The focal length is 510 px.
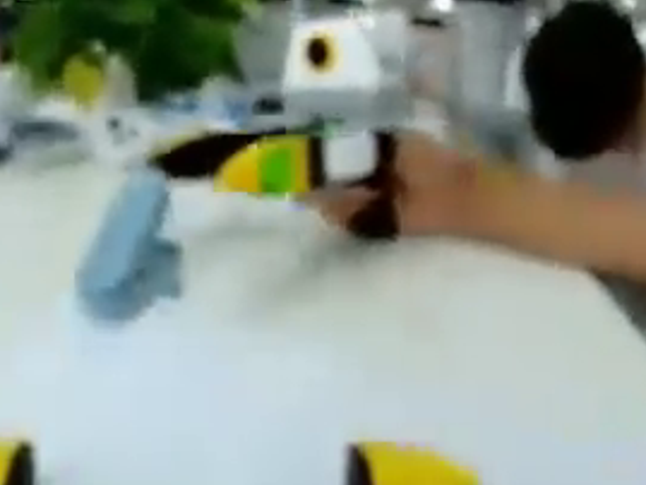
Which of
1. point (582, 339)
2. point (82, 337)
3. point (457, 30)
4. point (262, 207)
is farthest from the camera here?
point (457, 30)

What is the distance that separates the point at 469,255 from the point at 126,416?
10.64 inches

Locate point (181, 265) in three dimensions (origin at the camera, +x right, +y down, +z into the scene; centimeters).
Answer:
(-7.5, 1.3, 26.6)

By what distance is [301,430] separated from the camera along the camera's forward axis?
0.16 m

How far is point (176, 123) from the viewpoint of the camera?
1.685ft

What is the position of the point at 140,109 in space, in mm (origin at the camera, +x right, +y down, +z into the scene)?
(-199, -148, 526)

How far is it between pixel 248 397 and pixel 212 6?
0.51 metres

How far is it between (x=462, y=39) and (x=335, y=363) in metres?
5.98

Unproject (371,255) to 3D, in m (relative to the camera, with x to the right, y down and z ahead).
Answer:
(0.031, 0.009, 0.329)

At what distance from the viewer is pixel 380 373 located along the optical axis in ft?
0.65

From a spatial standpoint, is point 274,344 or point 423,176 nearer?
point 274,344

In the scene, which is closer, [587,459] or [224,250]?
[587,459]

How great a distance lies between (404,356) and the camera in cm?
21.4

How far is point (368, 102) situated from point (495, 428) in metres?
0.21

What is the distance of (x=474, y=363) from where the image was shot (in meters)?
0.21

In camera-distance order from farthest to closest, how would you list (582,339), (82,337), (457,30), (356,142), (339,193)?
(457,30)
(339,193)
(356,142)
(582,339)
(82,337)

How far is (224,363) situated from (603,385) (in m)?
0.17

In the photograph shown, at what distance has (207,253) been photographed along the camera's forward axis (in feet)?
0.97

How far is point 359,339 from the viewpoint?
0.730ft

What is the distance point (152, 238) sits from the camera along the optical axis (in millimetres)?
199

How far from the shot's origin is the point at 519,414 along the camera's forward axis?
18.0cm

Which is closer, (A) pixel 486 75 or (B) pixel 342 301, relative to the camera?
(B) pixel 342 301

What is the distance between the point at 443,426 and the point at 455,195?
23.1 centimetres
